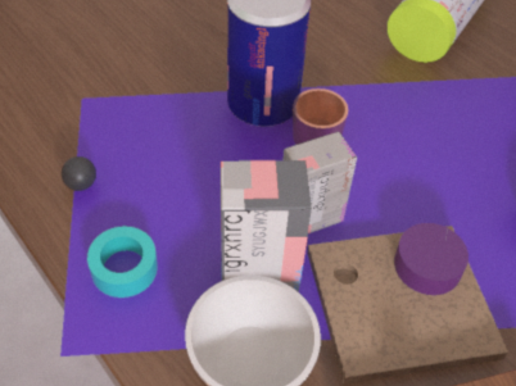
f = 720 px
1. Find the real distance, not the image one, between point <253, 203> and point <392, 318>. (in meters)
0.145 m.
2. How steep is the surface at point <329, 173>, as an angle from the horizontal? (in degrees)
89 degrees.
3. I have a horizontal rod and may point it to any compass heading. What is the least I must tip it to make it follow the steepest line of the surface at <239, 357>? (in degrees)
0 degrees.
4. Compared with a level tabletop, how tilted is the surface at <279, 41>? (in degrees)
90 degrees.
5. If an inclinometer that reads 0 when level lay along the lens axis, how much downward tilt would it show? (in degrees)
52 degrees.
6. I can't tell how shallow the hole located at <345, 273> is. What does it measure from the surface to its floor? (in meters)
0.008 m.
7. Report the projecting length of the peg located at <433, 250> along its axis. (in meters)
0.020 m.
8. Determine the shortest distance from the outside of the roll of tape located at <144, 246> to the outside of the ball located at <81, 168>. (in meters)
0.052 m.
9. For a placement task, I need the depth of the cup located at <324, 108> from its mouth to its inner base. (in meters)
0.033 m.
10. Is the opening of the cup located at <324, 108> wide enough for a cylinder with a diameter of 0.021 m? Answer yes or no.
Yes.
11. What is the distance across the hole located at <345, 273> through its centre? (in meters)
0.018 m.
